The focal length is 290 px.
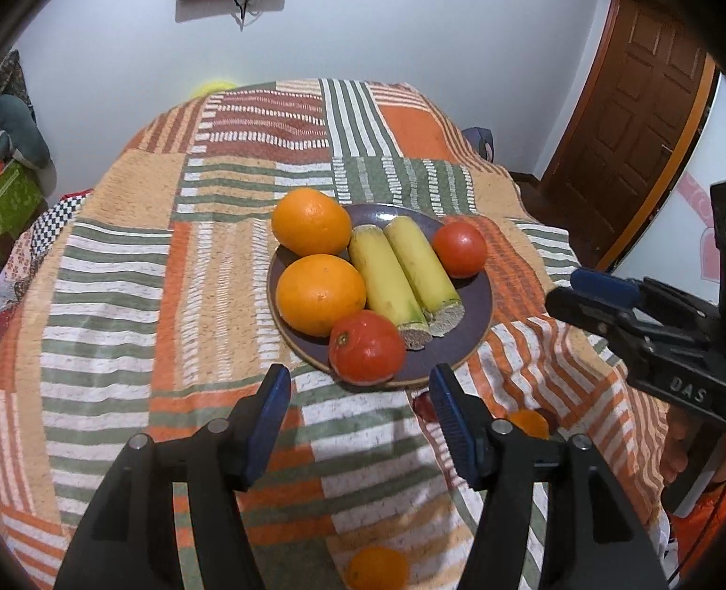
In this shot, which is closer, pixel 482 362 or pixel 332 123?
pixel 482 362

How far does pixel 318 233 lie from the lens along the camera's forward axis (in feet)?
0.69

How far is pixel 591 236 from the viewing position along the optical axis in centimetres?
148.0

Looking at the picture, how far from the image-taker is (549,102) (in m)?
1.29

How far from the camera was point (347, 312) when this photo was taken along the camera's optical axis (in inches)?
7.58

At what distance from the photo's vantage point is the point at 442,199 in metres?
0.39

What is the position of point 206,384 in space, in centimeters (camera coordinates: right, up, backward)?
(-11.0, -6.3, -17.5)

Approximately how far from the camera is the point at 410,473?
0.506 ft

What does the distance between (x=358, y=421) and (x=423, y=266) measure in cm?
12.8

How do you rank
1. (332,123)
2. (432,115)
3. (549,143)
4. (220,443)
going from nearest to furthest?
(220,443) < (332,123) < (432,115) < (549,143)

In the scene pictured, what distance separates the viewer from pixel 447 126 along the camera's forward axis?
49.5cm

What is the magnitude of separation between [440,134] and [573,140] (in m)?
1.77

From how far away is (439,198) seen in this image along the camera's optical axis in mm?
389

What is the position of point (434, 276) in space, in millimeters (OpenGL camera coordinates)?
(56, 15, -222)

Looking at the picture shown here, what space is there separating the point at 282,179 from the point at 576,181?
6.722 ft

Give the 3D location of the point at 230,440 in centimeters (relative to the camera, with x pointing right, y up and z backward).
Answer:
(-3.8, -4.2, -6.9)

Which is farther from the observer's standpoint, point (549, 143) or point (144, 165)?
point (549, 143)

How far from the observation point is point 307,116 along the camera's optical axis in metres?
0.39

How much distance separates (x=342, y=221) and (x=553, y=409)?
23.2cm

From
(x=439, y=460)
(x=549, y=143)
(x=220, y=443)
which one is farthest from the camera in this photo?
(x=549, y=143)

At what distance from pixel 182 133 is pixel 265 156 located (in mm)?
133

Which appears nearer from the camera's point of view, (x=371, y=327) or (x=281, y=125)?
(x=371, y=327)

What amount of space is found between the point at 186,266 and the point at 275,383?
0.21 m
